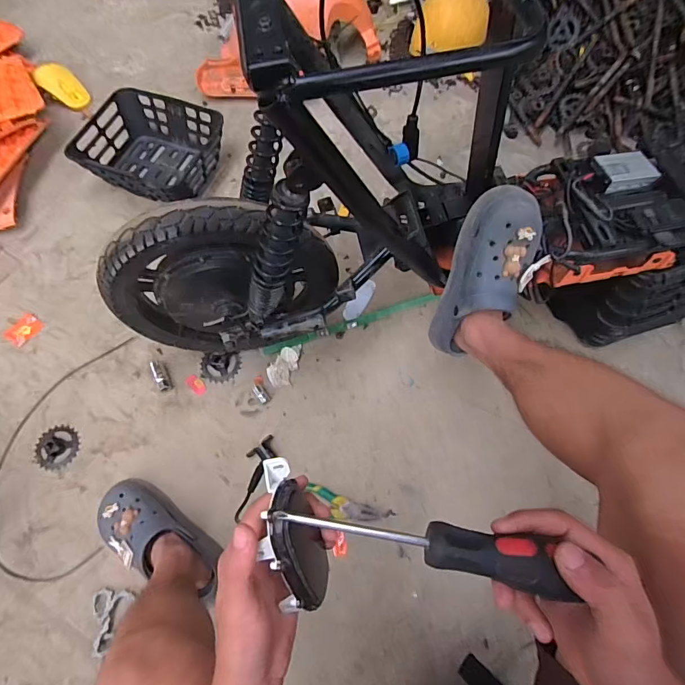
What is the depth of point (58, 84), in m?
1.209
